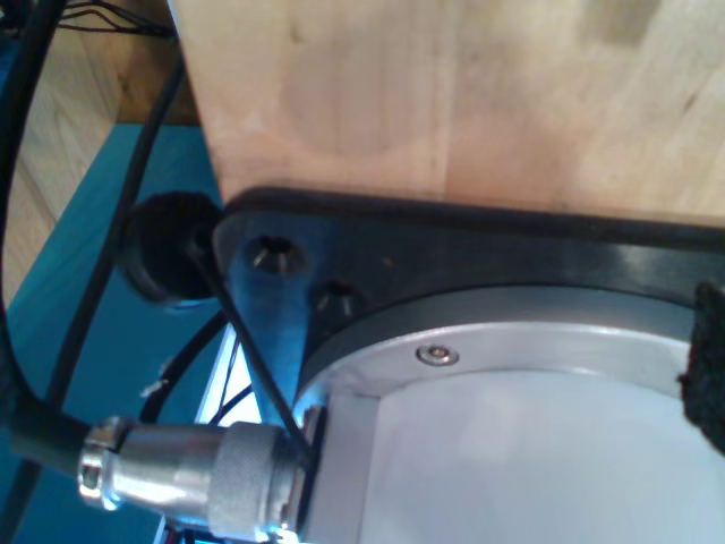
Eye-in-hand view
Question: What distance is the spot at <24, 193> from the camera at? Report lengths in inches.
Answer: Looks like 54.6 inches.

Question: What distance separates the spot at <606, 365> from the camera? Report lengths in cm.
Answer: Looks like 13.2 centimetres.

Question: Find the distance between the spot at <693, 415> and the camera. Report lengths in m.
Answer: Roughly 0.128 metres.

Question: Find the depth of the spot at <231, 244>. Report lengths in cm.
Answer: Looks like 13.0 centimetres.

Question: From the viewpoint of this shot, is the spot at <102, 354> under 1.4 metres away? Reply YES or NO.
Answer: YES

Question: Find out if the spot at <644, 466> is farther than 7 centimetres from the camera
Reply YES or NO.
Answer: YES

